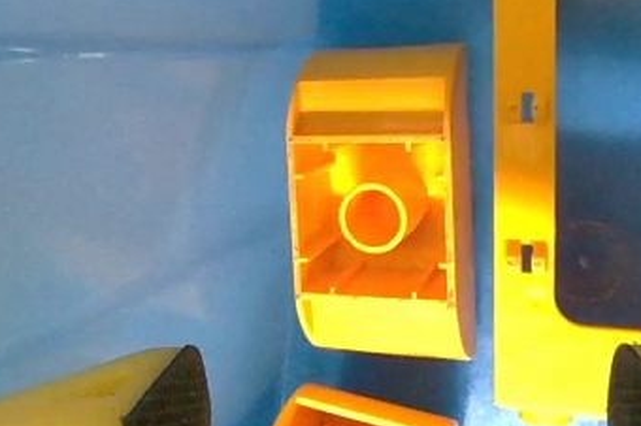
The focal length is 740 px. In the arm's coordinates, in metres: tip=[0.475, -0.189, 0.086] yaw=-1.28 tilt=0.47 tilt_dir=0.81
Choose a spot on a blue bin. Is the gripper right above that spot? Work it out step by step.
Blue bin: pixel (6, 157)
Going straight down, the gripper lands at: (462, 286)
Offset right in the image ~ -0.045 m
Offset up in the image ~ 0.030 m
Image right, in the arm's axes = (cos(yaw), sin(yaw)) = (cos(-1.28), sin(-1.28)) = (0.287, -0.958)
Image up, in the arm's axes = (-sin(yaw), cos(yaw)) = (0.958, 0.287)
Move = offset right * image right + offset up * image up = -0.045 * (0.287, -0.958) + 0.030 * (0.958, 0.287) = (0.016, 0.052) m
New position = tip + move = (0.475, -0.189) + (0.016, 0.052) = (0.491, -0.137) m
Distance to move = sqrt(0.016**2 + 0.052**2) = 0.054 m
Lined up (within 0.02 m)? 0.054 >= 0.02, so no
